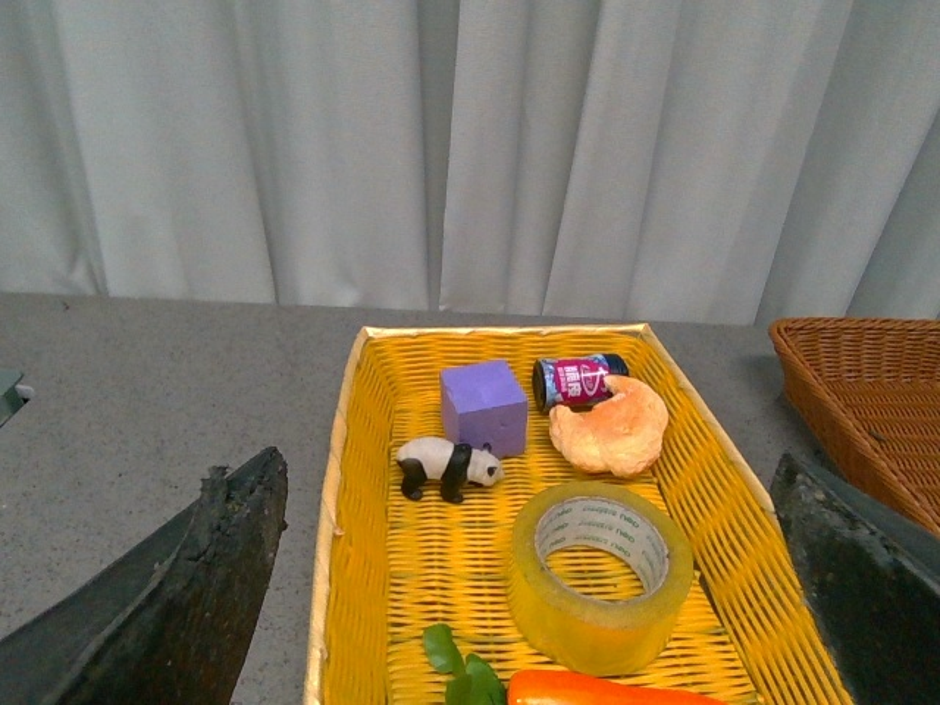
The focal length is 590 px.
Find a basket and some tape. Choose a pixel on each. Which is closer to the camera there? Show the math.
Basket: at (859, 375), depth ≈ 61.1 cm
Tape: at (598, 638), depth ≈ 32.2 cm
Depths: 32.2 < 61.1
Answer: tape
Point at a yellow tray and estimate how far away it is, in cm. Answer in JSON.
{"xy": [403, 566], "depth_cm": 39.9}
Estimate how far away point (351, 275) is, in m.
0.69
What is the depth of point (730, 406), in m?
0.58
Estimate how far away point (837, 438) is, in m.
0.49
